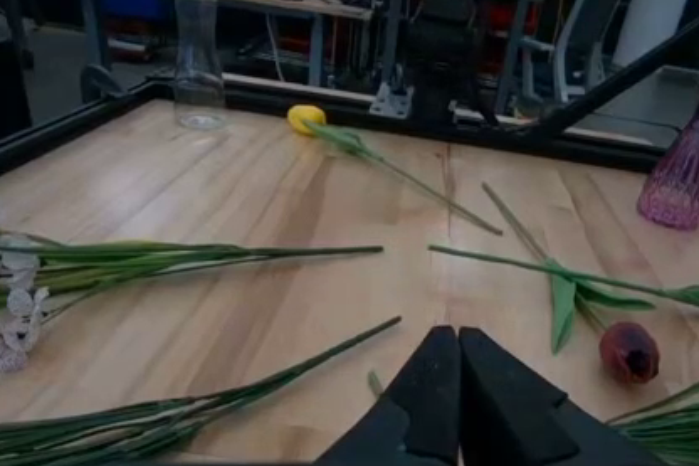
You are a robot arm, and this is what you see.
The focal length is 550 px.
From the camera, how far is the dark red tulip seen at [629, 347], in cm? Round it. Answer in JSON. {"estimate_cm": 33}
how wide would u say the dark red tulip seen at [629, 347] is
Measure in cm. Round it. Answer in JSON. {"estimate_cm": 3}
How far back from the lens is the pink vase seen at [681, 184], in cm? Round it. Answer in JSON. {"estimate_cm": 59}
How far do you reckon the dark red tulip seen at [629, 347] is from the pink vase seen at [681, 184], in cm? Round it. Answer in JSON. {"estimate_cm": 34}
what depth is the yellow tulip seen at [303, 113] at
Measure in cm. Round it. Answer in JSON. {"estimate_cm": 67}
